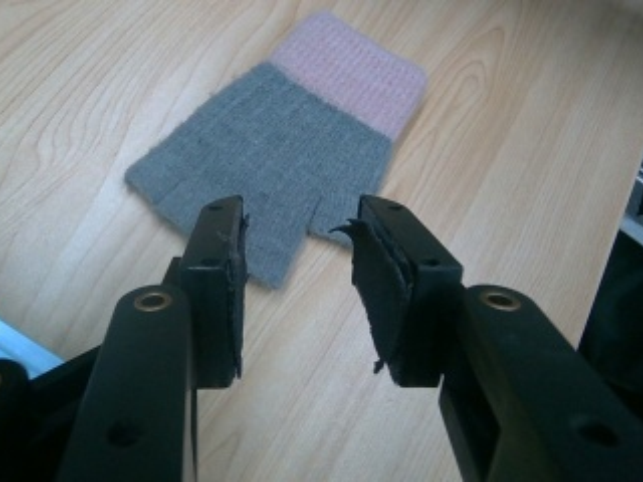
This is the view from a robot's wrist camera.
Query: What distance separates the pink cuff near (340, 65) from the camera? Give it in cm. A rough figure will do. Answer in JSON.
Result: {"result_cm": 23}
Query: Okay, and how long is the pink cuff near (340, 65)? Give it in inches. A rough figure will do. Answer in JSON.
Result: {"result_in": 3}
